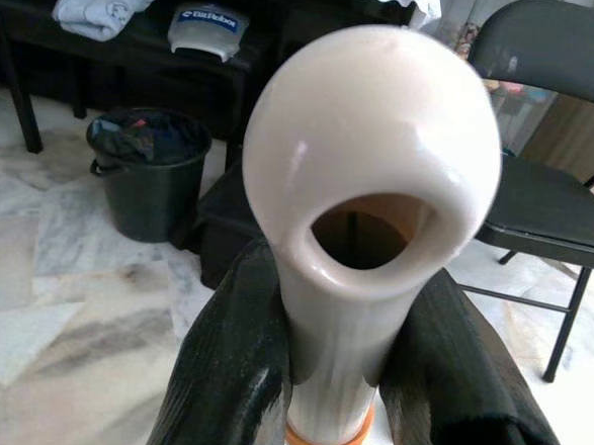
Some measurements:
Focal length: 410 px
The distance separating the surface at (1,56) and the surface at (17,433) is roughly 35.3 inches.
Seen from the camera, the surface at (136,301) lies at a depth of 36.4 inches.
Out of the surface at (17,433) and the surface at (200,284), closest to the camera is the surface at (17,433).
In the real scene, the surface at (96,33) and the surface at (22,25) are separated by 8.1 inches, point to point.
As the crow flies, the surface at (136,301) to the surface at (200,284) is 5.9 inches.
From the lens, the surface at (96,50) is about 37.6 inches away.
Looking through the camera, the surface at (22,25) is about 37.9 inches away.
